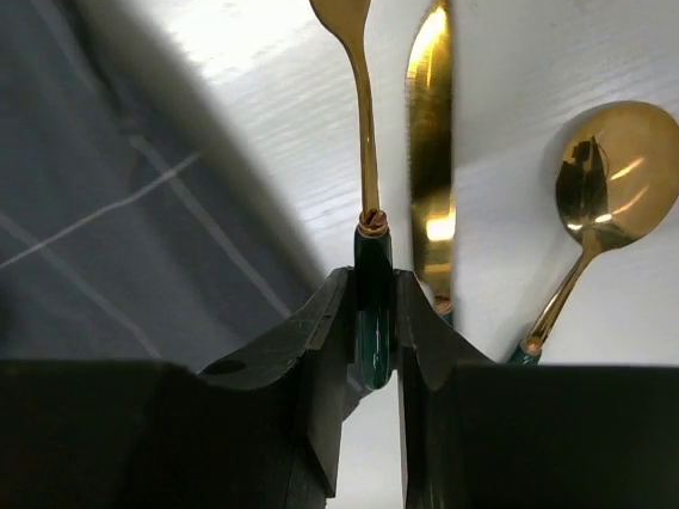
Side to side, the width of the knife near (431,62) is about 1.4 cm.
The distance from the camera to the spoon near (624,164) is 14.8 cm.
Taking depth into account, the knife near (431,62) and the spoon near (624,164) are 6.9 cm apart.
